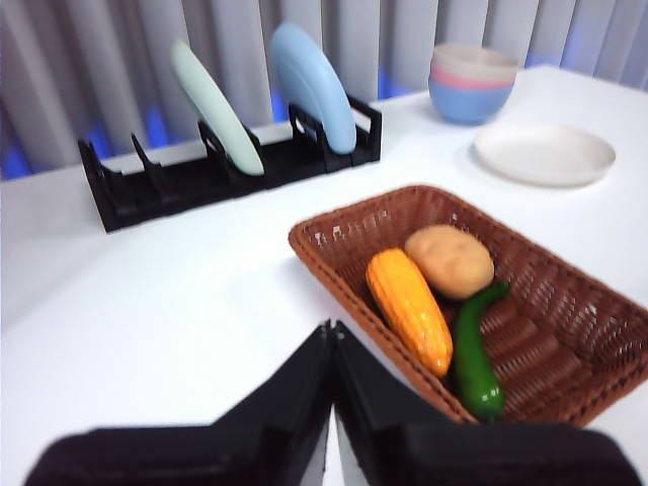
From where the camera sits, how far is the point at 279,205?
2.017 ft

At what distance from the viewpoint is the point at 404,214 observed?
0.514 meters

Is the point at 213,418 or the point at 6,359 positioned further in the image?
the point at 6,359

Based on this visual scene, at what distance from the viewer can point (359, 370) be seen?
98mm

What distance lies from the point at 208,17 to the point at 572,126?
2.135 feet

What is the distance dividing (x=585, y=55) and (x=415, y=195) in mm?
1028

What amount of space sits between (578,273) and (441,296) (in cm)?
11.4

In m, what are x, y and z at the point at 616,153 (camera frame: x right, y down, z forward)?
(0.411, -0.131, 0.670)

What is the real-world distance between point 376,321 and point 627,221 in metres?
0.407

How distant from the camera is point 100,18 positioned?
2.119 ft

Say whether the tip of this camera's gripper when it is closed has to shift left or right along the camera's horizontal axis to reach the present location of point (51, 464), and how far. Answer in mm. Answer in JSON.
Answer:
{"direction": "left", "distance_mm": 32}

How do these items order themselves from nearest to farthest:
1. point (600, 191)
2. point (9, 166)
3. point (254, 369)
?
point (254, 369) → point (600, 191) → point (9, 166)

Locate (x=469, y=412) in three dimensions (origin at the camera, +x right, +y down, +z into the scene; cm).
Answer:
(9.4, 11.6, 31.6)

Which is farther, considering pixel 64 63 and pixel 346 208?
pixel 64 63

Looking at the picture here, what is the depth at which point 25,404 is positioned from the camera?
37.2cm

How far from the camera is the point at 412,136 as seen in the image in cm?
79.3

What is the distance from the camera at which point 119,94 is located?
0.706 metres

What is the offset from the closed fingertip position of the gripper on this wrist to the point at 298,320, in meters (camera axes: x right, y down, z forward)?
(-0.033, 0.047, 0.311)

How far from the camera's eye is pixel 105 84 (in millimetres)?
694

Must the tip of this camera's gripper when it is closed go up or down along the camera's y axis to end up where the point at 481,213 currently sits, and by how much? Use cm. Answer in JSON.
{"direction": "up", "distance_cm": 5.8}

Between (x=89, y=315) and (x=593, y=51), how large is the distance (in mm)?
1357

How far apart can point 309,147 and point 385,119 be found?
0.690 feet

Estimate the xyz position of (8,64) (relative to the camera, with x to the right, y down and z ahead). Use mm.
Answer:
(-436, -242, 618)

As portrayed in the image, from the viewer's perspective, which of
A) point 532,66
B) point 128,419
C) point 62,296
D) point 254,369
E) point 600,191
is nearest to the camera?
point 128,419

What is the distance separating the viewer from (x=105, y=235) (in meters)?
0.562

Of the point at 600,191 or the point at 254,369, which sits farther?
the point at 600,191

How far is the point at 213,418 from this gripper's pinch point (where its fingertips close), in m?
0.270
